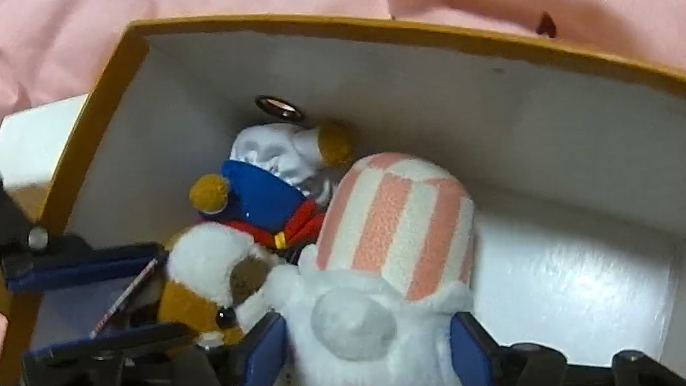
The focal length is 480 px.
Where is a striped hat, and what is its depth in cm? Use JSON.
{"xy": [397, 219], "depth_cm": 13.7}
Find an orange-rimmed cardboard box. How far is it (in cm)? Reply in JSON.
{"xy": [641, 198], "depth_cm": 14.9}
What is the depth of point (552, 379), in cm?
7.8
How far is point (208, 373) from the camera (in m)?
0.079
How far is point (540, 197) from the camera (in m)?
0.192
